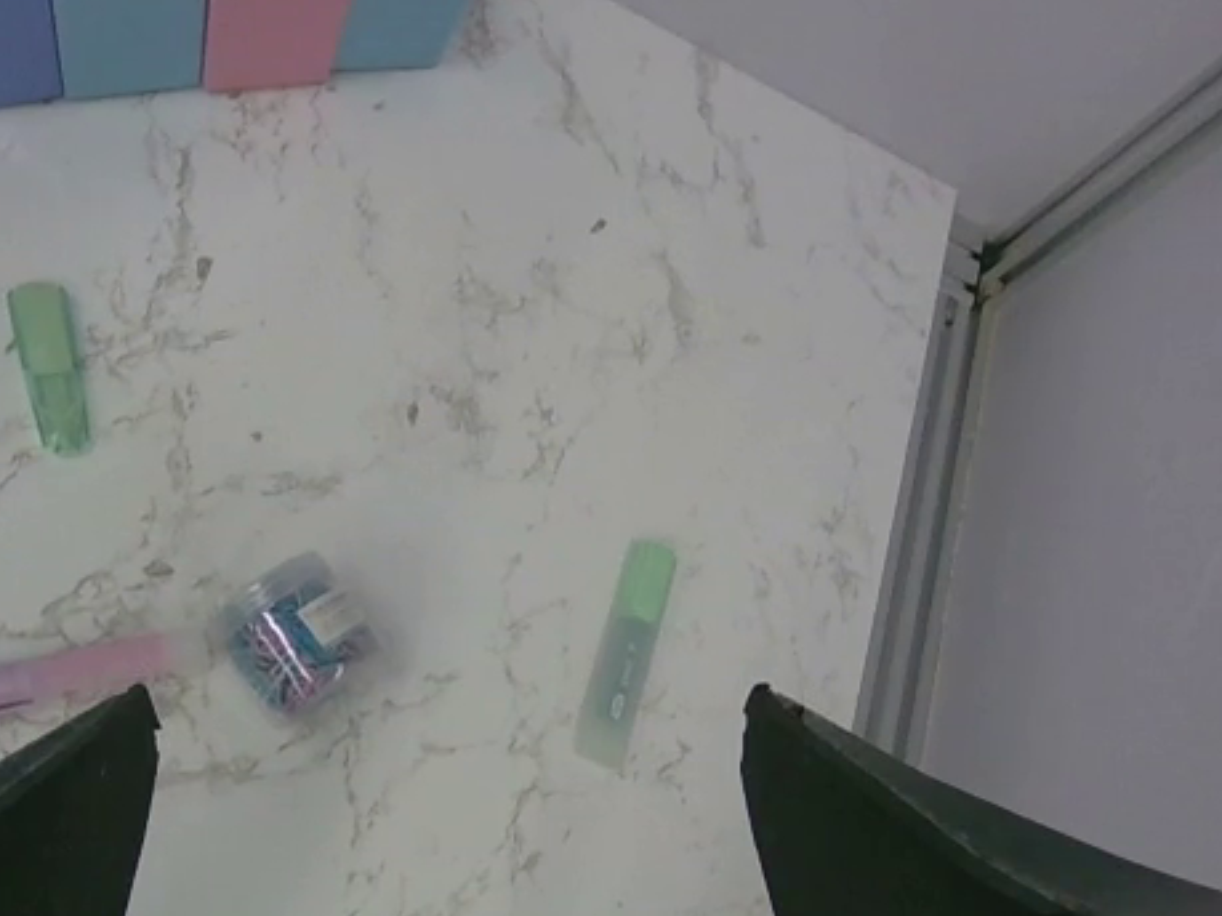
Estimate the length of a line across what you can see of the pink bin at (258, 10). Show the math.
Real size ~ 7.1 cm
Edge pixels: (208, 10), (347, 10)
Size in the image = 347 - 208 = 139 px
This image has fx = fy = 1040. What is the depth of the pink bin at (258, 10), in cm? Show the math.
Depth = focal length * real size / size in the image = 1040 * 7.1 / 139 = 53.1 cm
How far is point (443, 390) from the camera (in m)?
0.542
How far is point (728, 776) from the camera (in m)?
0.517
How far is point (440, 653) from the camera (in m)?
0.496
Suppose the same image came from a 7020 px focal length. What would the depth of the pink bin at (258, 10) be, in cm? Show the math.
Depth = focal length * real size / size in the image = 7020 * 7.1 / 139 = 358.6 cm
